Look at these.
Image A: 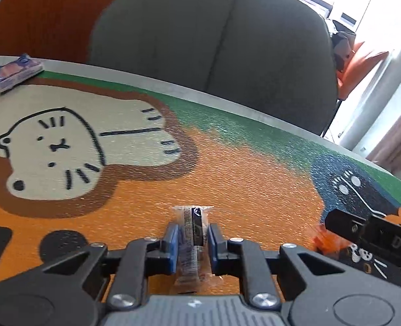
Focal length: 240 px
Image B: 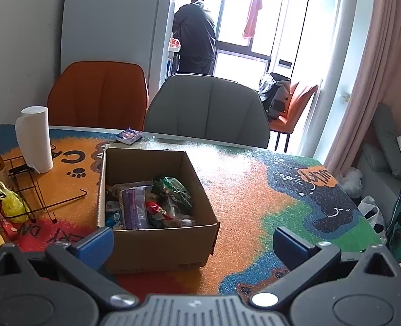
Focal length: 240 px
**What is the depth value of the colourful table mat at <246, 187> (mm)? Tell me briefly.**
Estimated at 585 millimetres.

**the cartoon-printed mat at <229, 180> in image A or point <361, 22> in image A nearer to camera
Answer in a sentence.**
The cartoon-printed mat at <229, 180> in image A is closest.

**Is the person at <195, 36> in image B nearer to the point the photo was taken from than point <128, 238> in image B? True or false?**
false

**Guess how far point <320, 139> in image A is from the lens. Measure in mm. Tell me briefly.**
About 316 millimetres.

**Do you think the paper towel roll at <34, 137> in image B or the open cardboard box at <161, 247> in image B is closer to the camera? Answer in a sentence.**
The nearer one is the open cardboard box.

